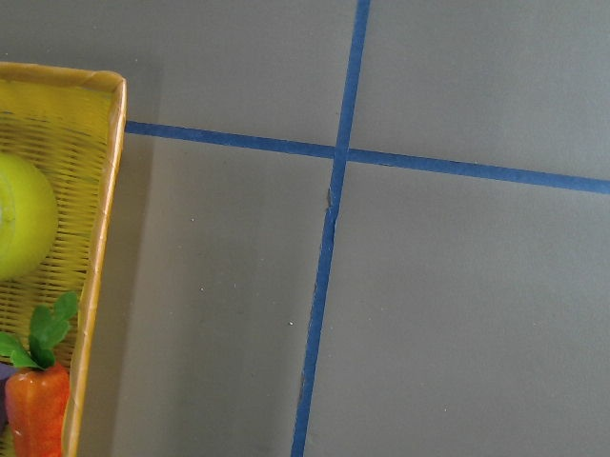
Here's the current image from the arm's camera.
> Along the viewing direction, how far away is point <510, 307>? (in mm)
roughly 342 millimetres
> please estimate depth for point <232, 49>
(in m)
roughly 0.363 metres
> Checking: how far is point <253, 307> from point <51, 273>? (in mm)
roughly 170 millimetres
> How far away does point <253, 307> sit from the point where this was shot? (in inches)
roughly 14.1 inches
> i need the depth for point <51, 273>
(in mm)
roughly 365 millimetres
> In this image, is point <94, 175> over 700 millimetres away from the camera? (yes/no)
no
